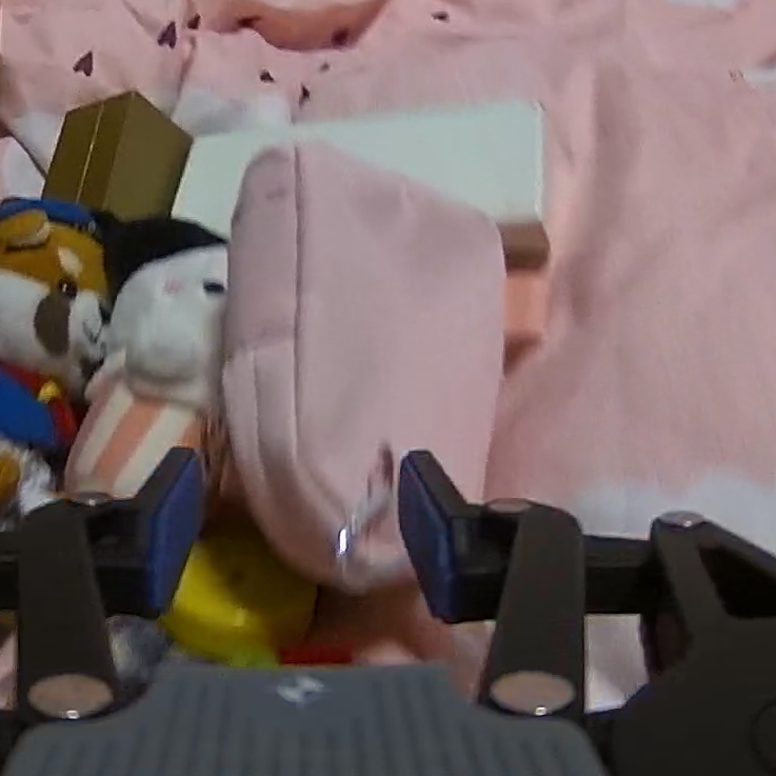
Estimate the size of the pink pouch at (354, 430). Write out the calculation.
Real span: about 12.2 cm
Opposite edges: (338, 588), (382, 171)
Span in the image = sqrt((382 - 338)^2 + (588 - 171)^2) = 419 px
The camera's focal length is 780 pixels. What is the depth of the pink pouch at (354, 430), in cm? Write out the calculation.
Depth = focal length * real span / span in the image = 780 * 12.2 / 419 = 22.7 cm
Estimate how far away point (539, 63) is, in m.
0.336
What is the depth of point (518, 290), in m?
0.265
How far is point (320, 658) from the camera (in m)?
0.218
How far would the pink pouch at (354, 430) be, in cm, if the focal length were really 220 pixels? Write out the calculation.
Depth = focal length * real span / span in the image = 220 * 12.2 / 419 = 6.4 cm
